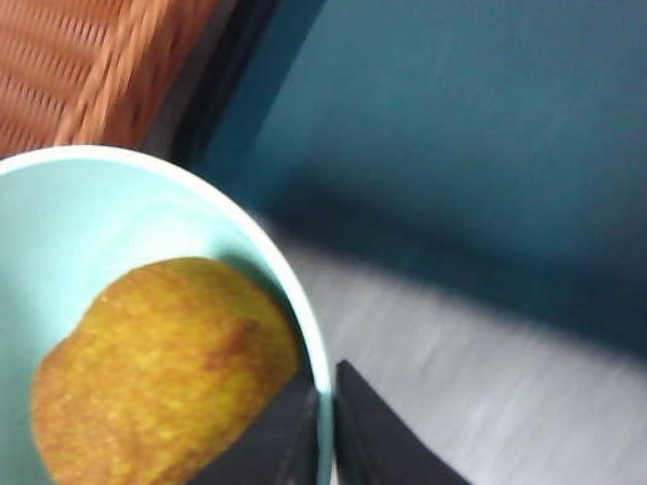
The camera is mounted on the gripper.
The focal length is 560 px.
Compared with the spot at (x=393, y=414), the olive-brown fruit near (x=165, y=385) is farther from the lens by 3.1 cm.
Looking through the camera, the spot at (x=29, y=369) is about 17.2 cm away.
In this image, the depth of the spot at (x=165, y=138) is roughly 28.2 cm.
